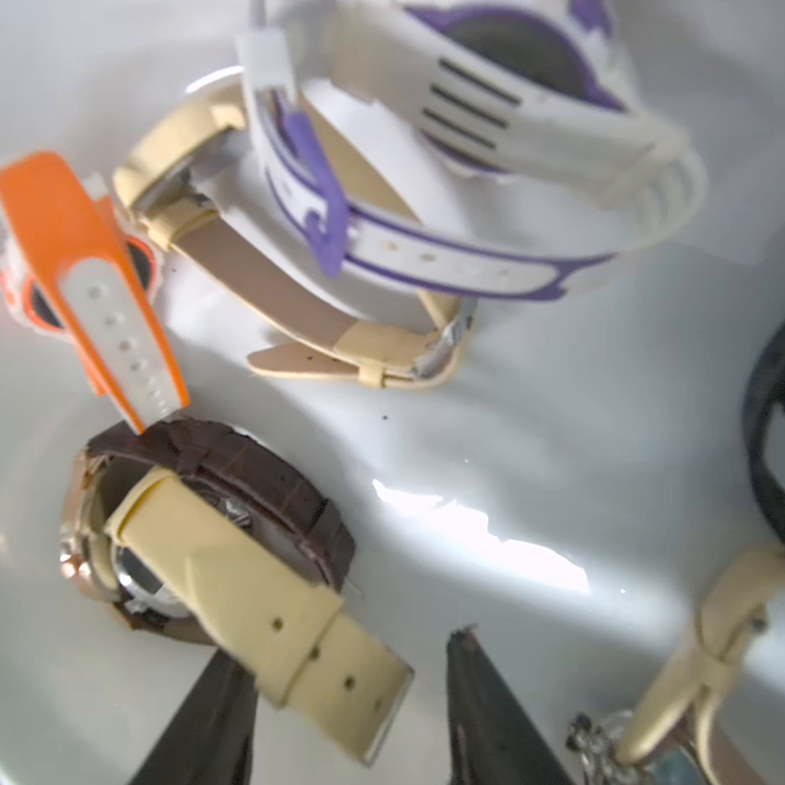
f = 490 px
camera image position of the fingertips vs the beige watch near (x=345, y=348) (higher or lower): Lower
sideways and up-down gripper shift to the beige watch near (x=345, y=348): Left 1 mm; up 47 mm
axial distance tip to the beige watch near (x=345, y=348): 32 mm
